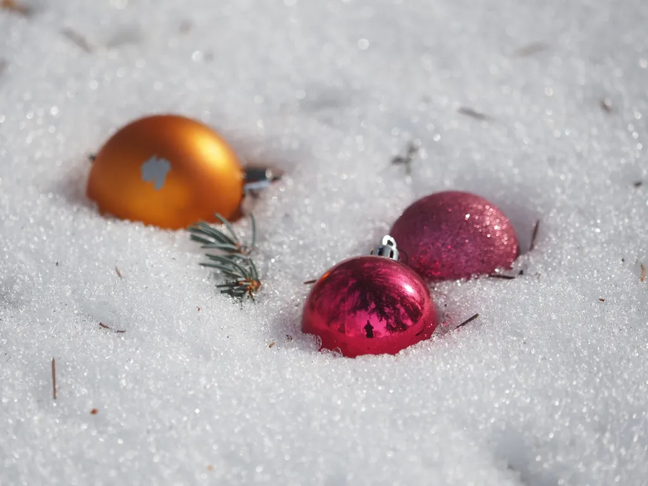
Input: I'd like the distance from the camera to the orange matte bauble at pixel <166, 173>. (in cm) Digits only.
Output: 37.6
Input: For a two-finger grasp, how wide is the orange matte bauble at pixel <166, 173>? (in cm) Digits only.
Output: 6.1
